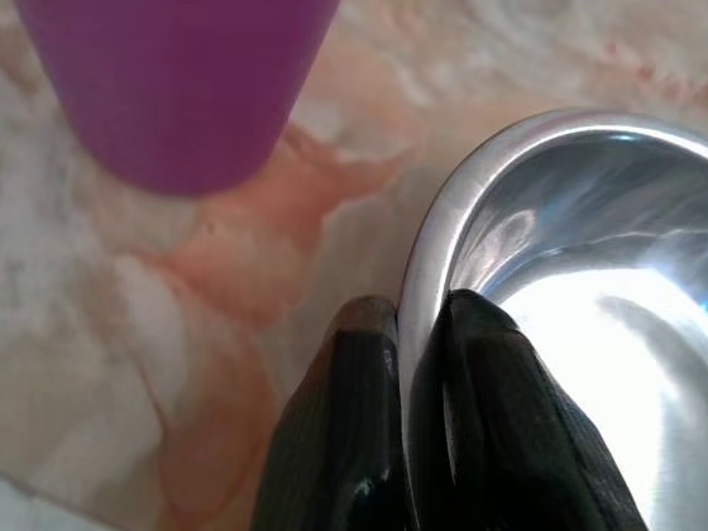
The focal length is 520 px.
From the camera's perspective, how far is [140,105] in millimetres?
105

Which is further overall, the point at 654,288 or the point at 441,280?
the point at 654,288

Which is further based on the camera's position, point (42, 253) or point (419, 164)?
point (419, 164)

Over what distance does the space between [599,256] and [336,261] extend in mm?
81

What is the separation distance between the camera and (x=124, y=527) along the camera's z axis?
103 millimetres

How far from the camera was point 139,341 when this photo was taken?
119 mm

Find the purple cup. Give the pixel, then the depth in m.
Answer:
[176, 70], 0.095 m

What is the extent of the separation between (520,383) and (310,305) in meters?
0.080

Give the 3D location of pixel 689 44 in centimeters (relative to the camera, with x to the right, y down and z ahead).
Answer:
(20.2, -13.3, 30.4)

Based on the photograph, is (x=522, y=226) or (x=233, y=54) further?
(x=522, y=226)

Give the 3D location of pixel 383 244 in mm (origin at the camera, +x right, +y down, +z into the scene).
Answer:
(9, -6, 153)

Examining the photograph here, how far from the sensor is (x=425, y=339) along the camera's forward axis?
0.085 metres

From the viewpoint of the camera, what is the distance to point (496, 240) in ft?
0.450

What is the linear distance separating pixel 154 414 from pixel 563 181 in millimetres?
112

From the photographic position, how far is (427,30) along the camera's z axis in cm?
21.5

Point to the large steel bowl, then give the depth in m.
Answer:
(626, 344), 0.154 m

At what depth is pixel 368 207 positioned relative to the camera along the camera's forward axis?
15.8cm

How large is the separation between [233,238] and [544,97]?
152 millimetres

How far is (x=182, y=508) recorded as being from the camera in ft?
0.353
